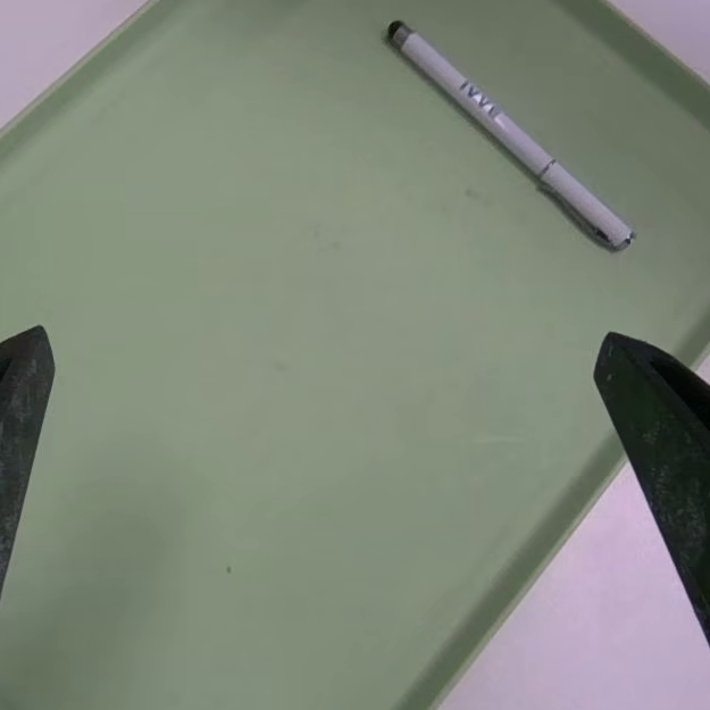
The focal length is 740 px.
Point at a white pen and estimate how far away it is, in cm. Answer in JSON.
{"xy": [582, 203], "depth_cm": 30.5}
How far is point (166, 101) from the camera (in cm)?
31.0
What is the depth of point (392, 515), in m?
0.281
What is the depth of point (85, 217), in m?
0.296
